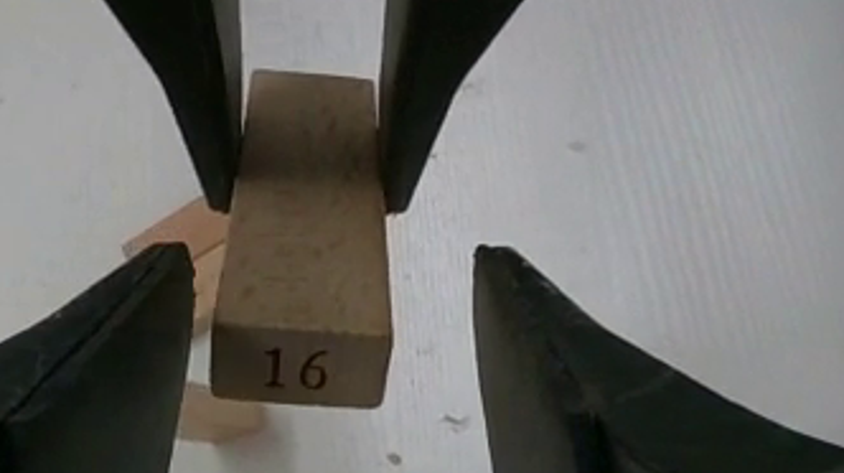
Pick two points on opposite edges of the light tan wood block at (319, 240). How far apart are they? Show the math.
Actual size ≈ 2.3 cm
Edge pixels: (230, 232), (384, 247)
Apparent size = sqrt((384 - 230)^2 + (247 - 232)^2) = 155 px
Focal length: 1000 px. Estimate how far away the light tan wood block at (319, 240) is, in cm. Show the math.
Distance from the camera = focal length * actual size / apparent size = 1000 * 2.3 / 155 = 14.8 cm
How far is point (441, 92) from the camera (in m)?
0.143
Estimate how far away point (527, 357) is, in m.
0.098
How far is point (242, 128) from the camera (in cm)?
17.5
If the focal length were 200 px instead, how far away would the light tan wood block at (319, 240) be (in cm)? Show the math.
Distance from the camera = focal length * actual size / apparent size = 200 * 2.3 / 155 = 3.0 cm
